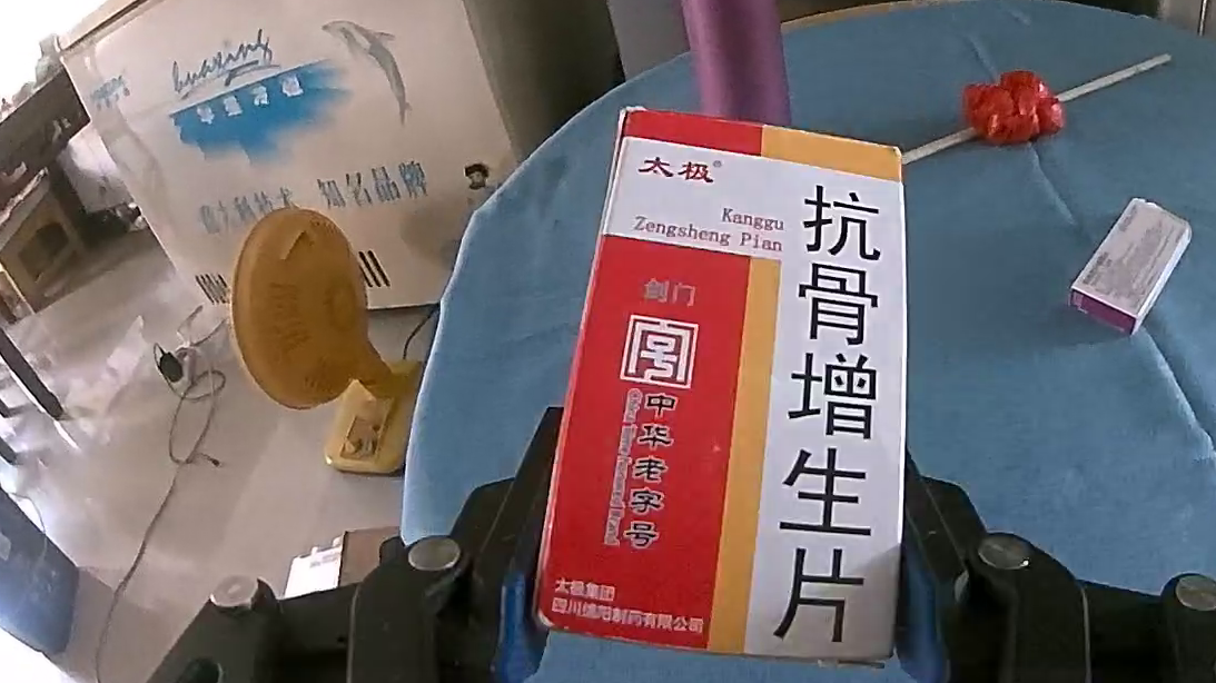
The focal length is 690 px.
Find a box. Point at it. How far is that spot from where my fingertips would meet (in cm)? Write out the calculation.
Where the fingertips would meet: pixel (705, 425), depth ≈ 13.1 cm
Box: pixel (725, 486), depth ≈ 8.3 cm
Ahead = object depth - fingertip depth = 8.3 - 13.1 = -4.8 cm
Right of the fingertips ≈ 0.3 cm
Down from the fingertips ≈ -0.5 cm
Distance = sqrt(ahead^2 + right^2 + down^2) = sqrt((-4.8)^2 + 0.3^2 + (-0.5)^2) = 4.8 cm
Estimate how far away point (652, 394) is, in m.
0.087
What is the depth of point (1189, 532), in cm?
23.3
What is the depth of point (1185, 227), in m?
0.361
